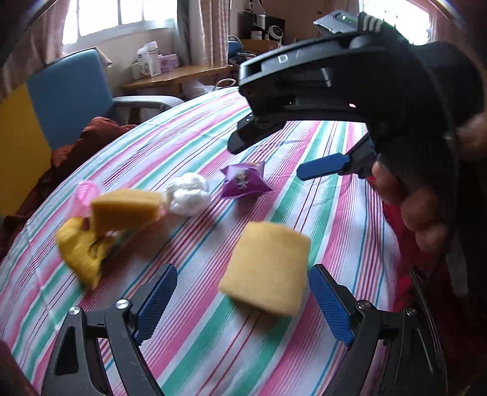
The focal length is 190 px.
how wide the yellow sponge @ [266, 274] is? Around 2.3 inches.
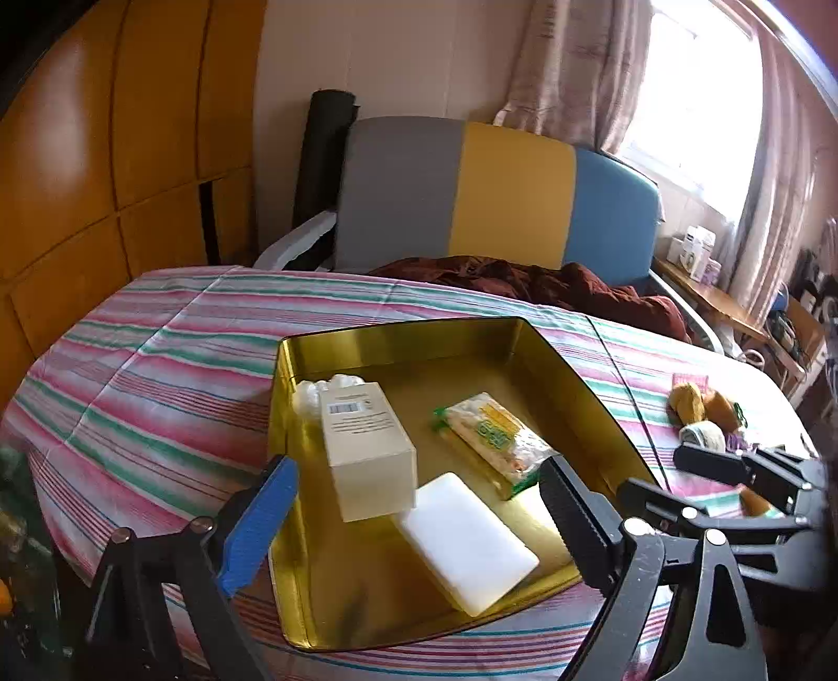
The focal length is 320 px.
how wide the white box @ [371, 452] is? Around 2.0 inches.
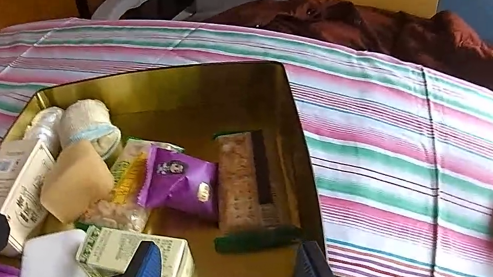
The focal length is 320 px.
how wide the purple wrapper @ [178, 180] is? Around 2.2 inches.
